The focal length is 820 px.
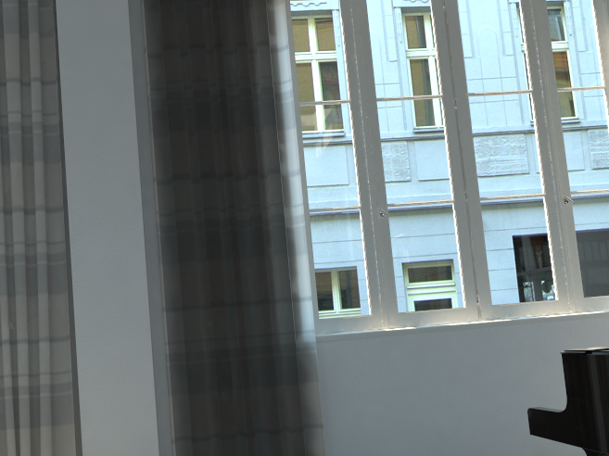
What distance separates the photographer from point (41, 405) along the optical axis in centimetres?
395

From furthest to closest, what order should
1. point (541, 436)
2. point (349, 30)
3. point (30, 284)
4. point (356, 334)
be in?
point (349, 30) > point (356, 334) > point (30, 284) > point (541, 436)

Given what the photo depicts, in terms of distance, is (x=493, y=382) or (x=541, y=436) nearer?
(x=541, y=436)

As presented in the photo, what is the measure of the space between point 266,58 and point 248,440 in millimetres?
1984

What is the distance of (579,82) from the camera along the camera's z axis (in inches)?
193

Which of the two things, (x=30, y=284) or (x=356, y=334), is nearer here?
(x=30, y=284)

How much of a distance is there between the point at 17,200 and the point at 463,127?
248cm

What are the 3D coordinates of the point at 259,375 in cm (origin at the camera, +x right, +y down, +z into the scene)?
(-24, 77, 425)

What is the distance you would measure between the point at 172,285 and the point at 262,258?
19.4 inches

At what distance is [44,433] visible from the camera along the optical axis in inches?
155

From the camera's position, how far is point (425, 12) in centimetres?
481

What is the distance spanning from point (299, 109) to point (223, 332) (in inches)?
52.4

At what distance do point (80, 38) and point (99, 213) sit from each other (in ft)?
3.05

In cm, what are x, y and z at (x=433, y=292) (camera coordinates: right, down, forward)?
(71, 36, 458)

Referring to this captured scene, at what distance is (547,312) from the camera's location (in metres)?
4.67

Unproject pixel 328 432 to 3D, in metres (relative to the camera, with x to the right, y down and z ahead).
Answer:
(0.12, 1.07, 4.29)

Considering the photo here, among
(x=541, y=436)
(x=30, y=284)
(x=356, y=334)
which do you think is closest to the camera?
(x=541, y=436)

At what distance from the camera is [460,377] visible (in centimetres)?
444

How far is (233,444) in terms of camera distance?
4067 millimetres

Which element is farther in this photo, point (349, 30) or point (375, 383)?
point (349, 30)

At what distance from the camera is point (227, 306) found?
14.0ft

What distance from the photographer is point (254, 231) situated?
167 inches

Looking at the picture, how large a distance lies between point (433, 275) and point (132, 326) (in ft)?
5.50
